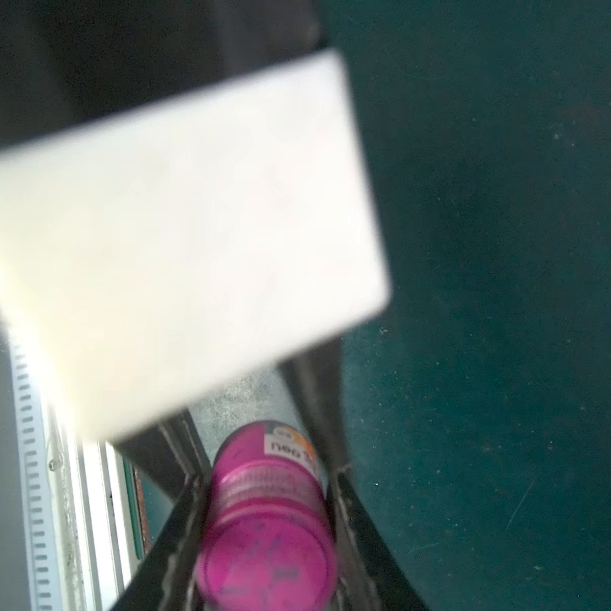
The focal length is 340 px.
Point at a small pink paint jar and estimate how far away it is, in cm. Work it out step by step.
Location: (266, 563)
Edge pixels: (207, 515), (326, 515)
Apparent size = 326 - 207 = 119 px
Real size ~ 2.8 cm
Depth = focal length * real size / apparent size = 340 * 2.8 / 119 = 8.0 cm
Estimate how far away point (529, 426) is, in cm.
23.8
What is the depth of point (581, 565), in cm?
22.2
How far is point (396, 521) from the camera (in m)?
0.26
